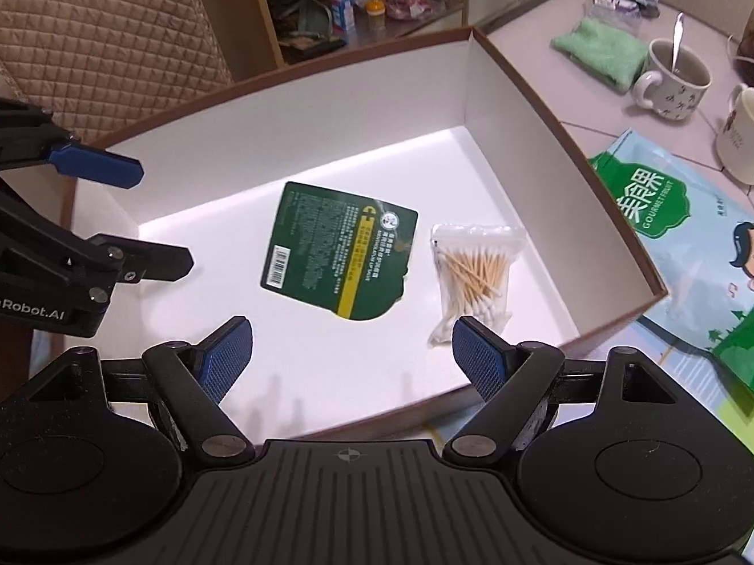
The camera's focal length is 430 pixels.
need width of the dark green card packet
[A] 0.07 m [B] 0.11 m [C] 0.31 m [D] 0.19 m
B
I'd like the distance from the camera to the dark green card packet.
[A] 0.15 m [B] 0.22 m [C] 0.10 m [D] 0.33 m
D
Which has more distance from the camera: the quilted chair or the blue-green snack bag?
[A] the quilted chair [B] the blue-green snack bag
A
